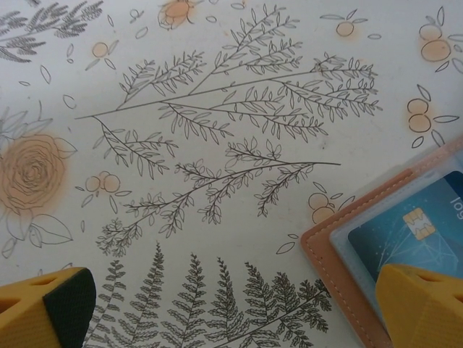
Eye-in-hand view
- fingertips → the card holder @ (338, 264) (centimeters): 5
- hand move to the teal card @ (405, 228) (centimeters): right 7; up 0; forward 2
